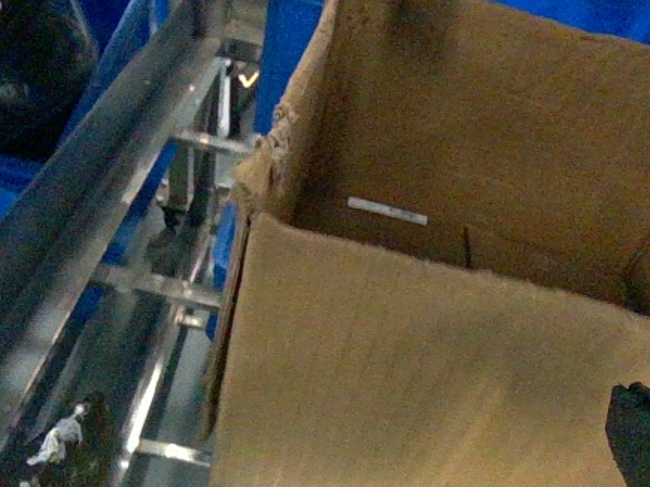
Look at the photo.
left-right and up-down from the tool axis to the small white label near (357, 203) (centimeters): right: 2.8, then down: 13.8
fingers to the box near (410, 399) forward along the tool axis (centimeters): 8.5
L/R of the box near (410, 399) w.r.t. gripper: right
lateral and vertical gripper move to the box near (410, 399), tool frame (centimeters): right: 2.4, then down: 7.4
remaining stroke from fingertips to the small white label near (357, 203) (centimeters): 40.1
